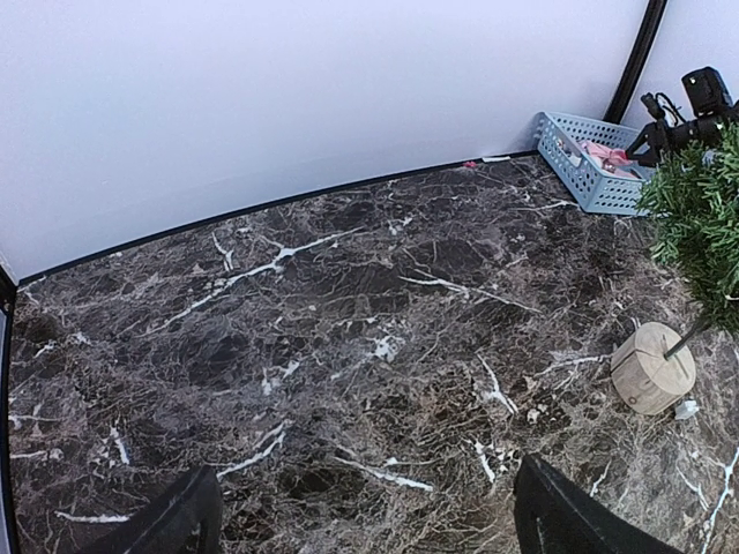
closer to camera (the spot at (x=307, y=226) vs the spot at (x=677, y=199)) = the spot at (x=677, y=199)
line length the spot at (x=151, y=69) to the spot at (x=216, y=320) = 10.8 in
the spot at (x=151, y=69) depth estimate = 13.3 in
depth gap the spot at (x=216, y=320) vs the spot at (x=420, y=481) = 3.5 in
the spot at (x=374, y=456) z distance from camera = 12.1 in
the spot at (x=318, y=64) depth (from camera) = 16.7 in
distance the spot at (x=318, y=64) to the spot at (x=677, y=199) = 15.8 in
